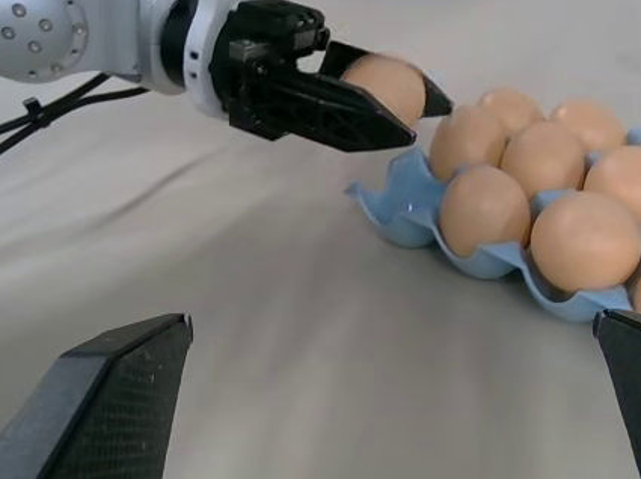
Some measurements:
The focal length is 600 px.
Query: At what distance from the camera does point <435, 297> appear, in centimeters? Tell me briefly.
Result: Maybe 27.1 cm.
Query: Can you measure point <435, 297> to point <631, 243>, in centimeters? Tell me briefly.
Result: It comes to 8.9 cm.
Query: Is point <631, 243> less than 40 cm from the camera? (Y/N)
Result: Y.
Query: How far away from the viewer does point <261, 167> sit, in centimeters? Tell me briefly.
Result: Maybe 39.0 cm.
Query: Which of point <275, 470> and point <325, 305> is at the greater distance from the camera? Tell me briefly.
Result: Point <325, 305> is further away.
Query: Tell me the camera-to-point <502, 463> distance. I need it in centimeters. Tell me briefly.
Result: It's roughly 19.6 cm from the lens.
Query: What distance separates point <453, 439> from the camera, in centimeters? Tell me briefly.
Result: Somewhere near 20.6 cm.
